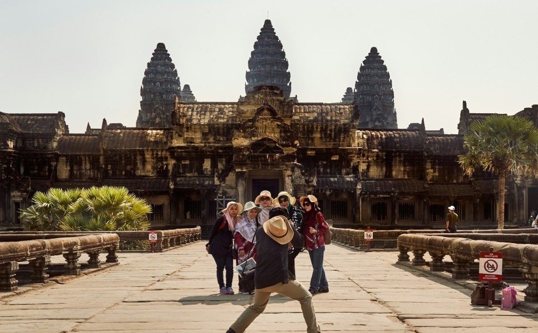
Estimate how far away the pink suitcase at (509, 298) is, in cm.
1050.0
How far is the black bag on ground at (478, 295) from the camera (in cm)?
1096.9
